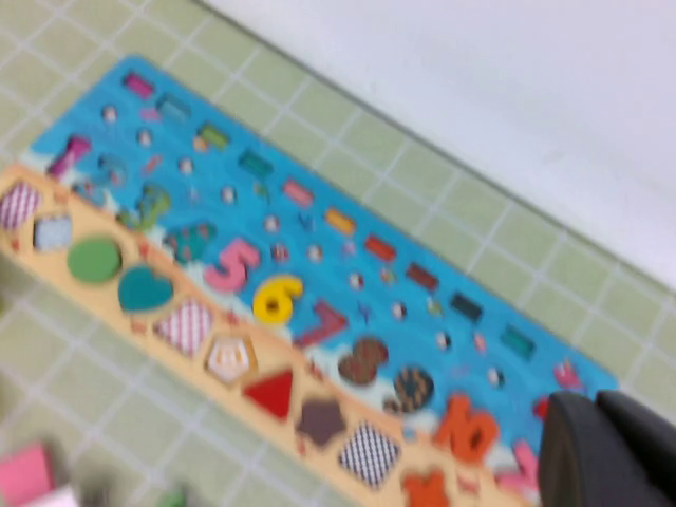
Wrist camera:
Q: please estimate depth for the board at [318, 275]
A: 0.477 m
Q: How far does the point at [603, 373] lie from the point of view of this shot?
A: 0.494 m
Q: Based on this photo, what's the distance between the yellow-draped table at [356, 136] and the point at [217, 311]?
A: can't see any yellow-draped table
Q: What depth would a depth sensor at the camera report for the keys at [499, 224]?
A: no keys visible
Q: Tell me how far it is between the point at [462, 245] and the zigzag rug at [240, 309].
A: zigzag rug not found
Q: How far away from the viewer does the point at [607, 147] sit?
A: 0.439 m
